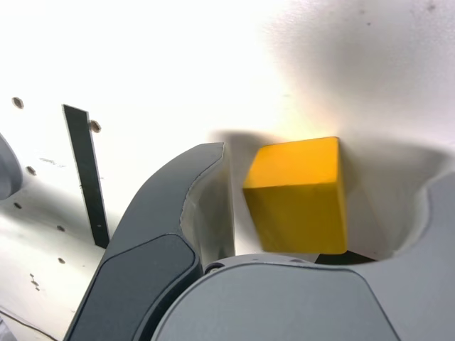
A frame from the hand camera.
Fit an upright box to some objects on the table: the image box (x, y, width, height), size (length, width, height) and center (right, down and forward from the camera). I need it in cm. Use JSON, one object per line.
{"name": "yellow cube", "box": [243, 137, 104, 117], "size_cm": [4.0, 3.9, 4.3], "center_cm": [3.6, 1.1, 13.6]}

